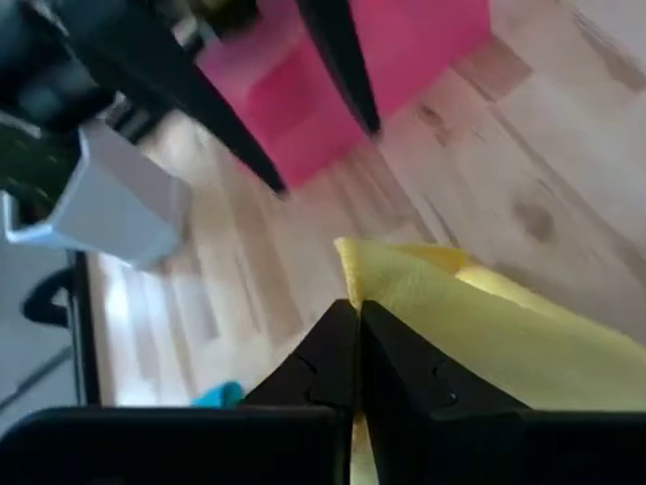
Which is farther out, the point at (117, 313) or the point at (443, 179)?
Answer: The point at (117, 313).
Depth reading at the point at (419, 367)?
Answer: 7.1 cm.
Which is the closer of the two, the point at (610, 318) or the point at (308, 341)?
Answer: The point at (308, 341).
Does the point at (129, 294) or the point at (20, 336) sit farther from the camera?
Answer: The point at (20, 336).
